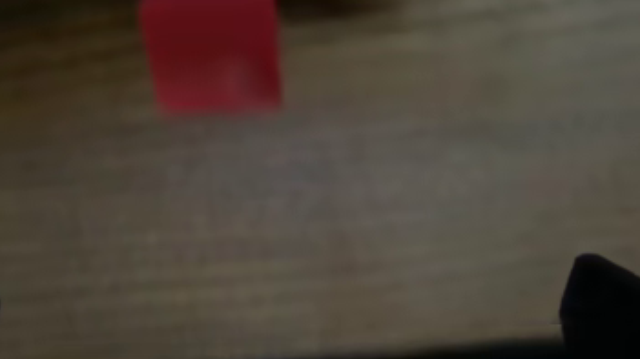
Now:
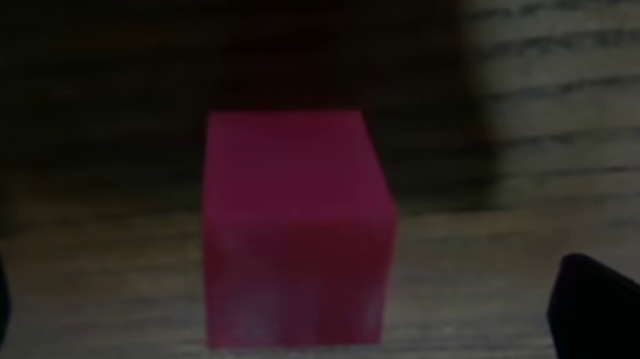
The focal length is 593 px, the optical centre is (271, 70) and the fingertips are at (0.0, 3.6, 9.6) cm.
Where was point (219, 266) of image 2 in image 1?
[157, 45]
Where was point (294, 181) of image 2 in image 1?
out of view
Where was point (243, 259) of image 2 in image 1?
[172, 38]
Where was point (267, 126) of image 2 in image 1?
out of view
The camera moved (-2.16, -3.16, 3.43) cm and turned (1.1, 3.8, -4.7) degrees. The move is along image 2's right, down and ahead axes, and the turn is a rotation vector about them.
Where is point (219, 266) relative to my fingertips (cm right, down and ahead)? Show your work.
In image 1: (157, 45)
Lens distortion: small
Corrected for the turn = (157, 45) rotated by (-1.1, -3.8, 4.7) degrees = (118, 45)
Parallax in y = 45 − 266 = -221 px
Pixels from centre = 45 − 70 = -25 px
Depth = (focal length × move down − pixels from centre × move ahead) / parallax = (593 × (-3.16) − (-25) × 3.43) / (-221) = (-1873.88 − (-85.75)) / (-221) = -1788.13 / (-221) = 8.1 cm
Right of the camera = (x − centre x) × depth / focal length = (219 − 271) × 8.1 / 593 = -0.7 cm
Down from the camera = (y − centre y) × depth / focal length = (266 − 70) × 8.1 / 593 = 2.7 cm
Offset = (right, down, depth) − fingertips = (-0.7, 2.7, 8.1) − (0.0, 3.6, 9.6) = (-0.7, -0.9, -1.5) cm
Would closing now pinch that exact spot? maybe
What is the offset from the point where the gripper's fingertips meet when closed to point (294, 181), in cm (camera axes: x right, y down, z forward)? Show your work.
In image 1: out of view, so can't triangulate
Depth by eye ≈ 8.2 cm
Right of the camera = (x − centre x) × depth / focal length = (294 − 271) × 8.2 / 593 = 0.3 cm
Down from the camera = (y − centre y) × depth / focal length = (181 − 70) × 8.2 / 593 = 1.5 cm
Offset = (right, down, depth) − fingertips = (0.3, 1.5, 8.2) − (0.0, 3.6, 9.6) = (0.3, -2.1, -1.4) cm
Would closing now pinch that exact spot? no
